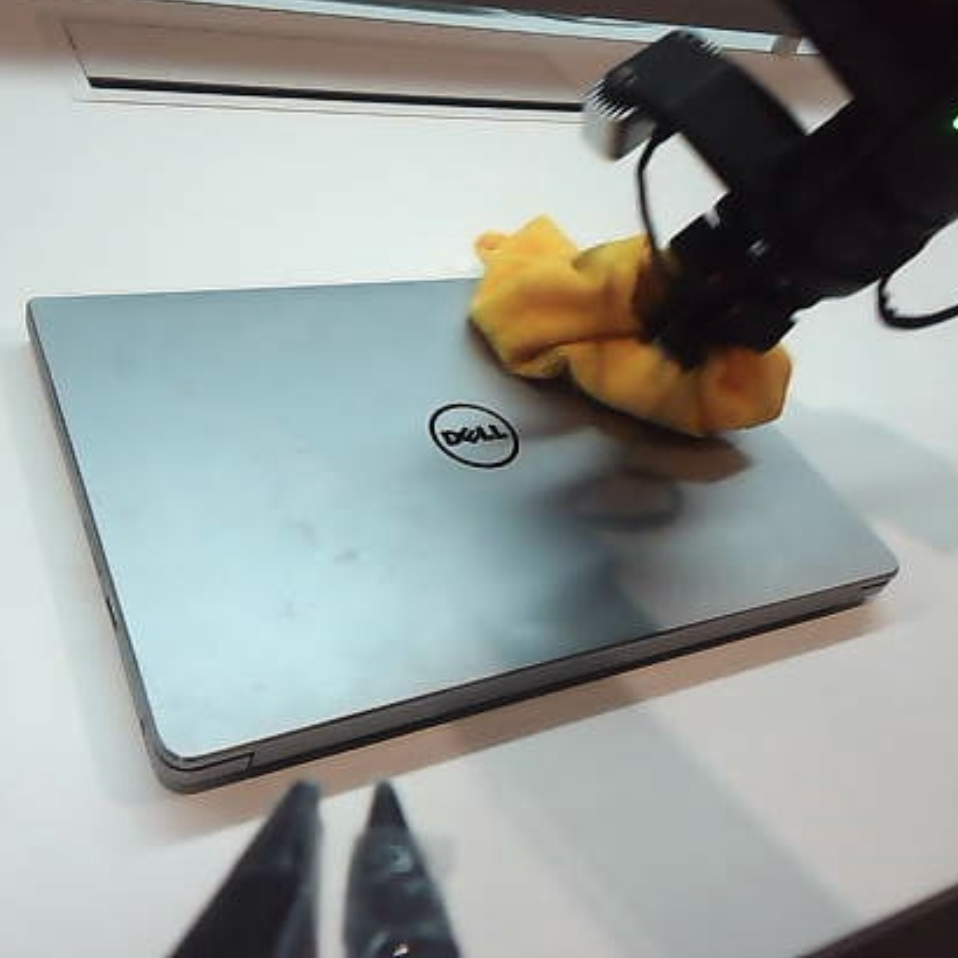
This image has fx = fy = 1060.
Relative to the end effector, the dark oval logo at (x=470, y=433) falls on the right.
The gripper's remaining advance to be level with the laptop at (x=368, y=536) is 25.4 cm.
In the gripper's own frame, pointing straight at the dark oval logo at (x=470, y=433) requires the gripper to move down.
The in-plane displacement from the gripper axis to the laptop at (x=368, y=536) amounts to 2.3 cm left and 15.5 cm down.
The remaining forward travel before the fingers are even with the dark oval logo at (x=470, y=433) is 32.6 cm.
